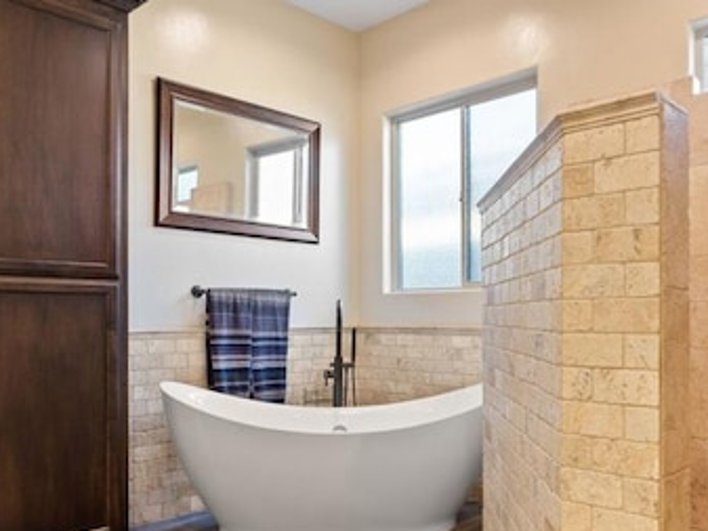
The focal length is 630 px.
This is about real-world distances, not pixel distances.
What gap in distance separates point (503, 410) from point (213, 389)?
6.02 feet

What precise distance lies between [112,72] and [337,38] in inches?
68.4

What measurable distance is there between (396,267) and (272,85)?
53.7 inches

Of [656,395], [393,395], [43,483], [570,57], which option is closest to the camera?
[656,395]

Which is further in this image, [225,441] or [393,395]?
[393,395]

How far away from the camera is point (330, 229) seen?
4.23 m

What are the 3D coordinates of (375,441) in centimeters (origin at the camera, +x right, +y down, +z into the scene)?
(10, 78, 273)

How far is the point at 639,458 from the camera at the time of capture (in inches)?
50.2

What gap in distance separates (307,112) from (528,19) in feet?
4.81

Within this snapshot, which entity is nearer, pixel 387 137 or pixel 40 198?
pixel 40 198

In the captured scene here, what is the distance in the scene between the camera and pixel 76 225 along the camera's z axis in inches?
116

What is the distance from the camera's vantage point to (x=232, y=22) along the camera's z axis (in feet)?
12.7

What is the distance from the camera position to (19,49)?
2.83 meters

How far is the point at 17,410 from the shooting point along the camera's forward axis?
2.71 metres

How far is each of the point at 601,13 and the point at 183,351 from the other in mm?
2790

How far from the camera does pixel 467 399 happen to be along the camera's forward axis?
3.26 meters

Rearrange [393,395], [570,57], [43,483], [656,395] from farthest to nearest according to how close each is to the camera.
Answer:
[393,395] → [570,57] → [43,483] → [656,395]

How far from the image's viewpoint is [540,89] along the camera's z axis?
11.2 feet

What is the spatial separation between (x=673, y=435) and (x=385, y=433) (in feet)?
5.25

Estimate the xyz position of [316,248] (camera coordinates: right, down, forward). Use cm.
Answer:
(-22, -10, 414)

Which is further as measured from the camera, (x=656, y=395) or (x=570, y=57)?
(x=570, y=57)

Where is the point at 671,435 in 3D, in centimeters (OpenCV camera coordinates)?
(69, 37, 127)

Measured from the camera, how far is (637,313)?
130 centimetres
